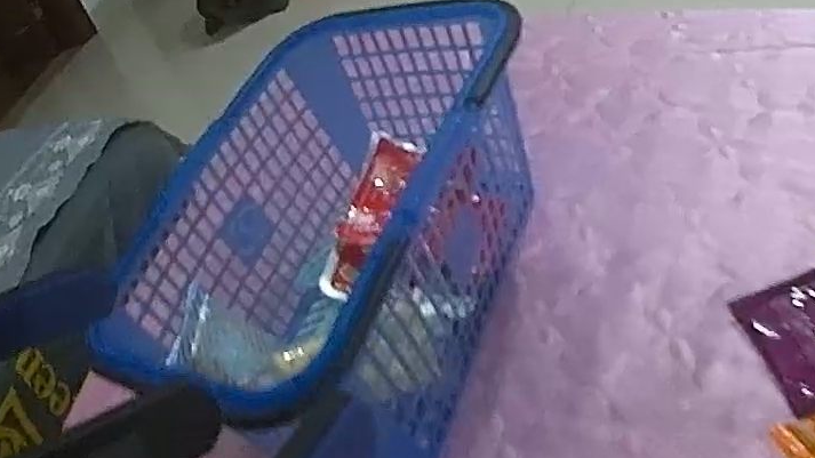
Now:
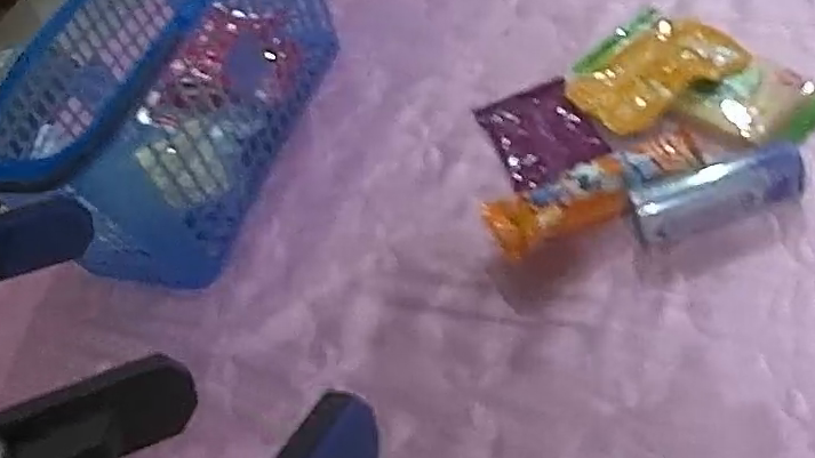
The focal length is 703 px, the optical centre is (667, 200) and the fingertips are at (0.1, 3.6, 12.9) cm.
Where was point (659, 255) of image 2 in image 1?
out of view
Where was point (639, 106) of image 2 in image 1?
out of view
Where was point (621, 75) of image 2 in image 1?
out of view
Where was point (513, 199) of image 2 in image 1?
[806, 424]
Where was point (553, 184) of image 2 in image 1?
out of view
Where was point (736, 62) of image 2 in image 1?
out of view
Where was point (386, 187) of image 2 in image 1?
[633, 387]
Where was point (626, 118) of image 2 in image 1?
out of view
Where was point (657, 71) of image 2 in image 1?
out of view
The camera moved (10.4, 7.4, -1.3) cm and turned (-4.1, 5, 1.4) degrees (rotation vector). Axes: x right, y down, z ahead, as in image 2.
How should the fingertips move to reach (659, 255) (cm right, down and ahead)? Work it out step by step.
In image 1: out of view, so can't triangulate
Depth ~ 30.7 cm
Right of the camera = (x - centre x) * depth / focal length = (659 - 667) * 30.7 / 703 = -0.3 cm
Down from the camera = (y - centre y) * depth / focal length = (255 - 200) * 30.7 / 703 = 2.4 cm
Offset = (right, down, depth) - fingertips = (-0.3, 2.4, 30.7) - (0.1, 3.6, 12.9) = (-0.4, -1.2, 17.8) cm
Between the fingers? no
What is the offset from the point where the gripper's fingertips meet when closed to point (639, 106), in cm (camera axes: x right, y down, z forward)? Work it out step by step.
In image 1: out of view, so can't triangulate
Depth ~ 34.3 cm
Right of the camera = (x - centre x) * depth / focal length = (639 - 667) * 34.3 / 703 = -1.4 cm
Down from the camera = (y - centre y) * depth / focal length = (106 - 200) * 34.3 / 703 = -4.6 cm
Offset = (right, down, depth) - fingertips = (-1.4, -4.6, 34.3) - (0.1, 3.6, 12.9) = (-1.5, -8.2, 21.4) cm
Between the fingers? no
